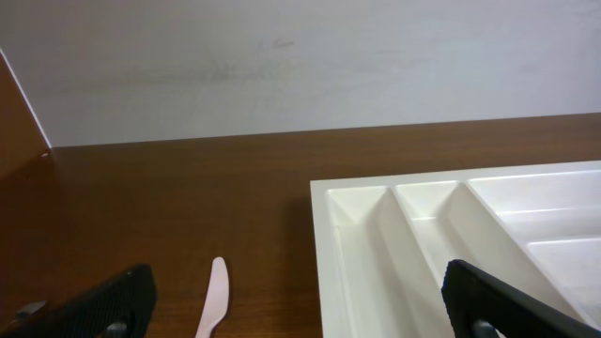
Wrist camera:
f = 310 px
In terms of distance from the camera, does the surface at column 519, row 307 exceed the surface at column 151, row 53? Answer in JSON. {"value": false}
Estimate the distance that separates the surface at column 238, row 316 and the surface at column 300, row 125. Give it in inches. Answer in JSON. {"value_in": 16.2}
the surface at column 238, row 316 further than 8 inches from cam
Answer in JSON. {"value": true}
